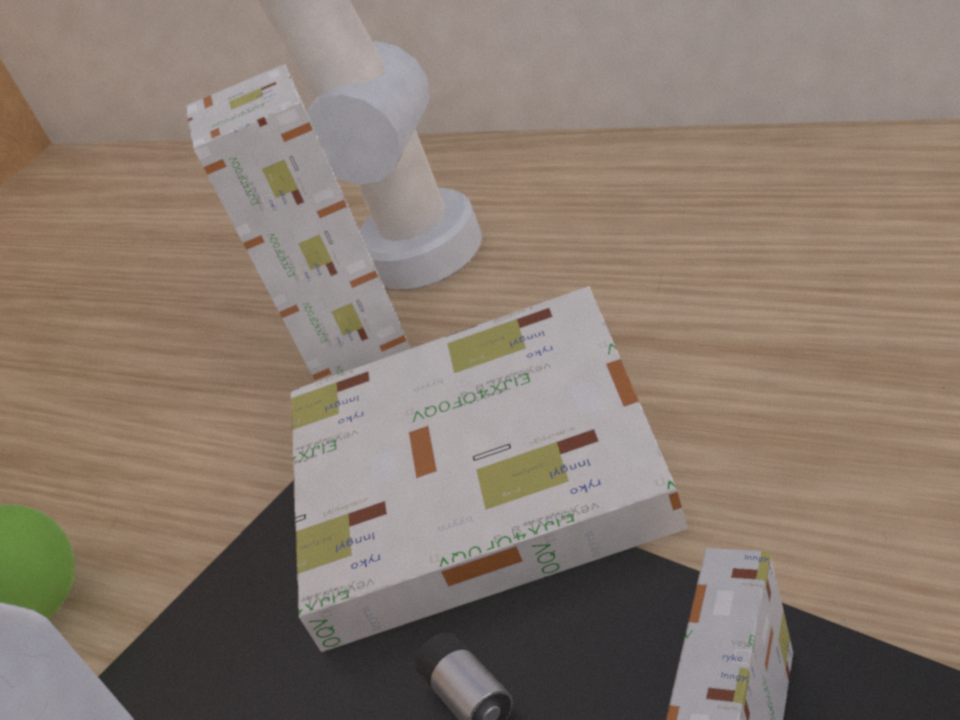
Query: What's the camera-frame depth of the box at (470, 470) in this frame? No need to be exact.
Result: 65 cm
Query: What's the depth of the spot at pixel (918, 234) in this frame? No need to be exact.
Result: 75 cm
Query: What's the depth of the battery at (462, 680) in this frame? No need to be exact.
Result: 55 cm
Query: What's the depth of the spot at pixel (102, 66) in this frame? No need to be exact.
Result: 122 cm
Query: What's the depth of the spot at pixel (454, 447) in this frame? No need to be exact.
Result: 67 cm
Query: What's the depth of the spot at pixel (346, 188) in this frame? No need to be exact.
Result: 104 cm
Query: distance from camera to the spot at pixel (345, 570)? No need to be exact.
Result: 62 cm
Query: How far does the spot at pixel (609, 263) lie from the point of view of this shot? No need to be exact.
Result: 83 cm
